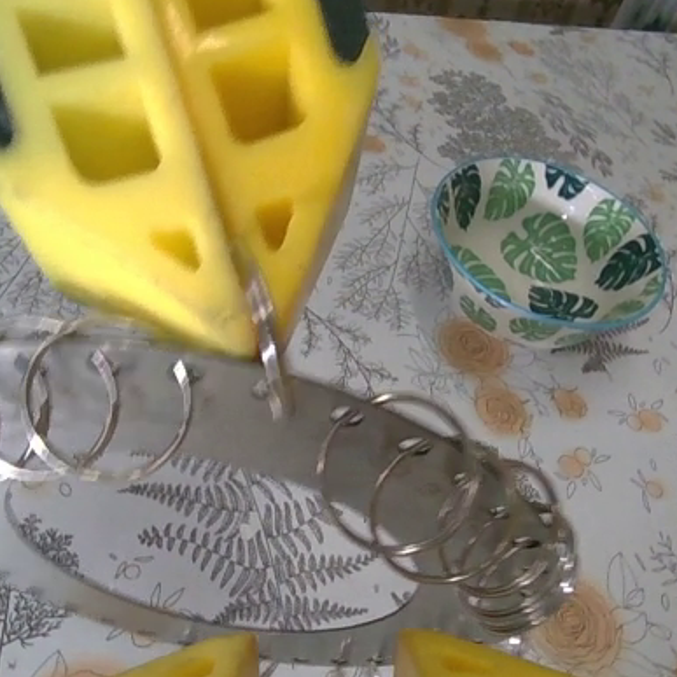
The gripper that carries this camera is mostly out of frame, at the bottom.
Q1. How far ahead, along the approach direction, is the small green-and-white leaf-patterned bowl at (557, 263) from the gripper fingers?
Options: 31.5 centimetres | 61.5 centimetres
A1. 31.5 centimetres

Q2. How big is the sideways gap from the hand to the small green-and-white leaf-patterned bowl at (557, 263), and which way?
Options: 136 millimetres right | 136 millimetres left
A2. 136 millimetres right

